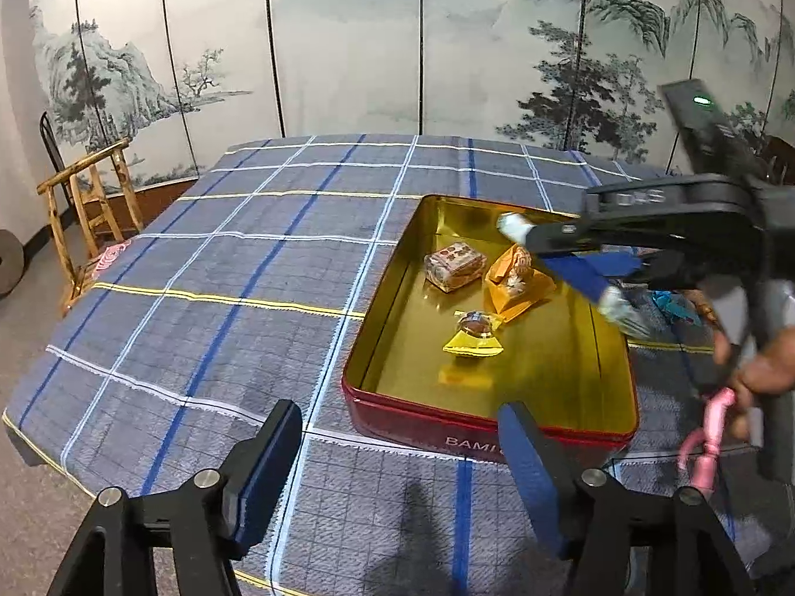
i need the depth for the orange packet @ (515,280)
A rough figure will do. Close to 29 cm.
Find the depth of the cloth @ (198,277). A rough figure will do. The depth is 34 cm.
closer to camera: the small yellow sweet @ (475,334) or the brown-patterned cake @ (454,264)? It looks like the small yellow sweet is nearer.
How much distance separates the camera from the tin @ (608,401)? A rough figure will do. That's 22 cm.
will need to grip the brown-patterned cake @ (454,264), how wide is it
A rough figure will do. About 4 cm, judging by the image.
